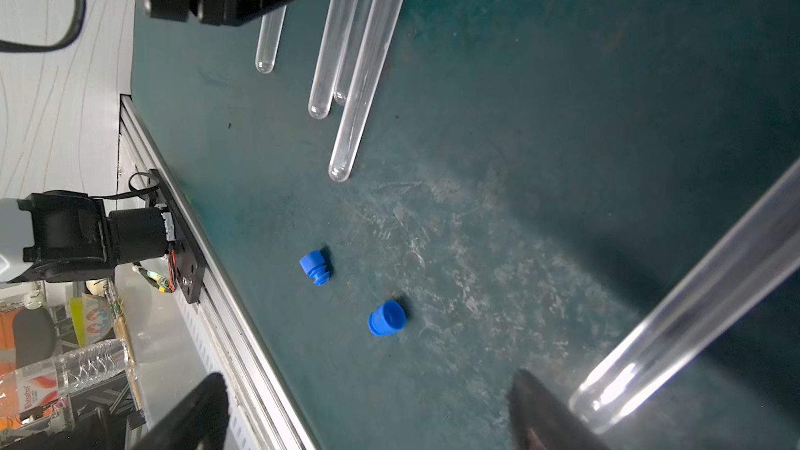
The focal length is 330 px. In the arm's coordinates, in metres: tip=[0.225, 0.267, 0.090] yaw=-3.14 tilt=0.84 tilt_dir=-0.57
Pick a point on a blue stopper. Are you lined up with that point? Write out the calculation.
Blue stopper: pixel (389, 319)
Spot straight below the gripper: (482, 315)
Error right in the picture ≈ -0.047 m
Error up in the picture ≈ -0.011 m
Picture right, in the arm's axes = (cos(yaw), sin(yaw)) = (cos(-3.14), sin(-3.14)) = (-1.000, -0.002)
Picture up, in the arm's axes = (-sin(yaw), cos(yaw)) = (0.002, -1.000)
Move = error right × picture right + error up × picture up = -0.047 × (-1.000, -0.002) + (-0.011) × (0.002, -1.000) = (0.047, 0.011) m
New position = tip + move = (0.225, 0.267) + (0.047, 0.011) = (0.272, 0.278) m
Length of the move = √(0.047² + 0.011²) = 0.048 m
Lined up (within 0.02 m)? 0.048 ≥ 0.02, so no
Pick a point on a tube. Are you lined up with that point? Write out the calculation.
Tube: pixel (747, 279)
Spot straight below the gripper: (482, 315)
Error right in the picture ≈ 0.081 m
Error up in the picture ≈ 0.031 m
Picture right, in the arm's axes = (cos(yaw), sin(yaw)) = (cos(-3.14), sin(-3.14)) = (-1.000, -0.002)
Picture up, in the arm's axes = (-sin(yaw), cos(yaw)) = (0.002, -1.000)
Move = error right × picture right + error up × picture up = 0.081 × (-1.000, -0.002) + 0.031 × (0.002, -1.000) = (-0.081, -0.031) m
New position = tip + move = (0.225, 0.267) + (-0.081, -0.031) = (0.144, 0.236) m
Length of the move = √((-0.081)² + (-0.031)²) = 0.087 m
Lined up (within 0.02 m)? 0.087 ≥ 0.02, so no
